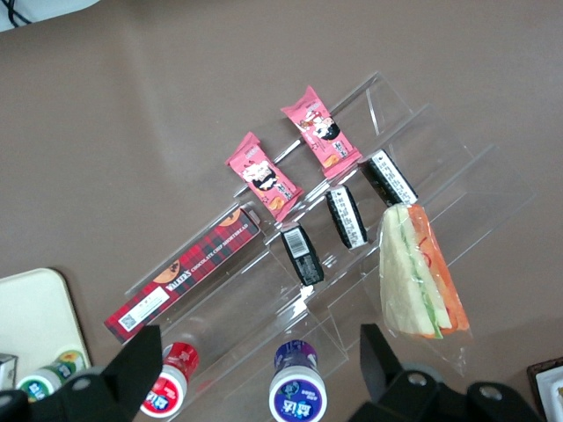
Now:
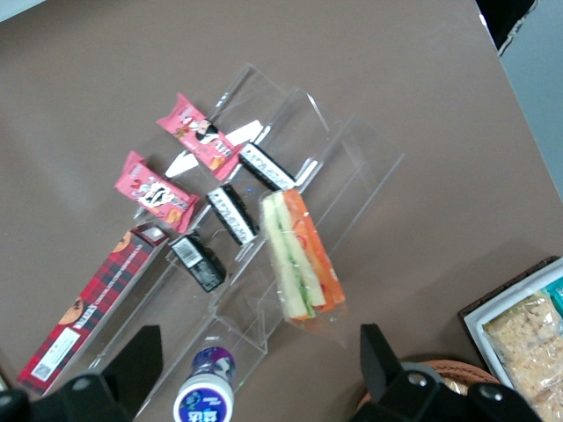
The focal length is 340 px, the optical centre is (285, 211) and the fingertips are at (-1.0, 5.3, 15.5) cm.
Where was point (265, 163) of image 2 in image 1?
[393, 174]
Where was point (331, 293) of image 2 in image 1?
[456, 318]
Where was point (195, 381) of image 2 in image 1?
[296, 371]
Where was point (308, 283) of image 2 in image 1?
[434, 303]
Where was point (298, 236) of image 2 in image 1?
[424, 254]
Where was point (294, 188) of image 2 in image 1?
[418, 204]
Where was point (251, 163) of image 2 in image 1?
[379, 170]
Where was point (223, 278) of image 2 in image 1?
[322, 276]
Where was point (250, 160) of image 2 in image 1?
[379, 167]
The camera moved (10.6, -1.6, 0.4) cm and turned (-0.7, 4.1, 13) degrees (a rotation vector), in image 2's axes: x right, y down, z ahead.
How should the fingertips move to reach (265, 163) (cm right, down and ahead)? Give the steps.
In image 1: (393, 174)
Lens distortion: small
With the camera's turn undone = (393, 174) rotated by (0.7, -4.1, -13) degrees = (356, 150)
Shift in x = 356 - 265 = 91 px
Pixels from centre = 356 - 285 = 71 px
Depth = (focal length * move right - pixels from centre * move ahead) / shift = (340 * 10.6 - 71 * 0.4) / 91 = (3604 - 28.4) / 91 = 3575.6 / 91 = 39.3 cm
Right of the camera = (x - centre x) * depth / focal length = (265 - 285) * 39.3 / 340 = -2.3 cm
Down from the camera = (y - centre y) * depth / focal length = (163 - 211) * 39.3 / 340 = -5.5 cm
From the fingertips = (right, down, depth) - fingertips = (-2.3, -5.5, 39.3) - (-1.0, 5.3, 15.5) = (-1.3, -10.8, 23.8) cm
Is that point where the fingertips would close? no
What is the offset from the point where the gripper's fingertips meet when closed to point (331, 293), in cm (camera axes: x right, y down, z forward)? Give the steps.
In image 1: (456, 318)
Lens distortion: small
With the camera's turn undone = (456, 318) rotated by (0.7, -4.1, -13) degrees = (444, 273)
Shift in x = 444 - 331 = 113 px
Pixels from centre = 444 - 285 = 159 px
Depth = (focal length * move right - pixels from centre * move ahead) / shift = (340 * 10.6 - 159 * 0.4) / 113 = (3604 - 63.6) / 113 = 3540.4 / 113 = 31.3 cm
Right of the camera = (x - centre x) * depth / focal length = (331 - 285) * 31.3 / 340 = 4.2 cm
Down from the camera = (y - centre y) * depth / focal length = (293 - 211) * 31.3 / 340 = 7.5 cm
From the fingertips = (right, down, depth) - fingertips = (4.2, 7.5, 31.3) - (-1.0, 5.3, 15.5) = (5.2, 2.2, 15.8) cm
Is that point where the fingertips would close? no
